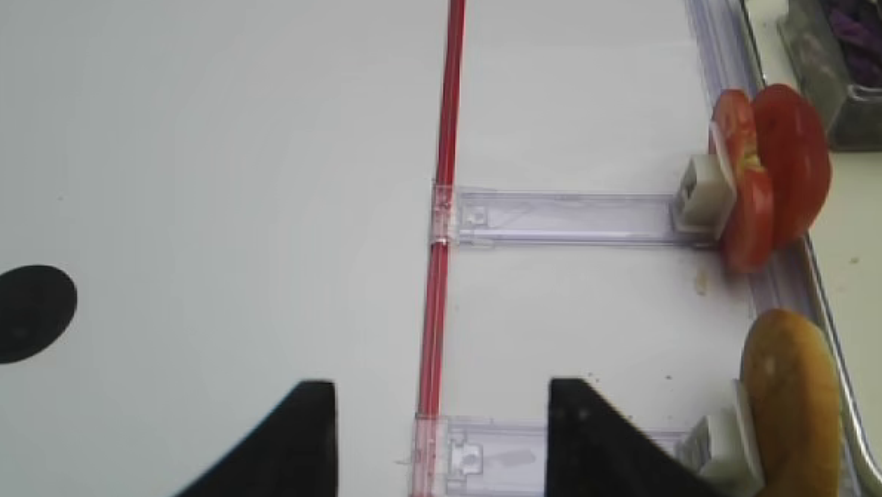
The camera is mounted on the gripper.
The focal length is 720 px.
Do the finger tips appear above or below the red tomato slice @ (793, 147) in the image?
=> In the image, the finger tips are below the red tomato slice @ (793, 147).
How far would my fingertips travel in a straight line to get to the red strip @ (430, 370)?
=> 23.9 cm away.
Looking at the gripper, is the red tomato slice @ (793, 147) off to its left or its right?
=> Pretty sure it's right.
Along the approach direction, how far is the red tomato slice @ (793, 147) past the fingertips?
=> Around 22.6 cm forward.
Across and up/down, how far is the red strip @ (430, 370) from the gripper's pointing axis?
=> It's 0.2 cm left and 11.1 cm down in the gripper's frame.
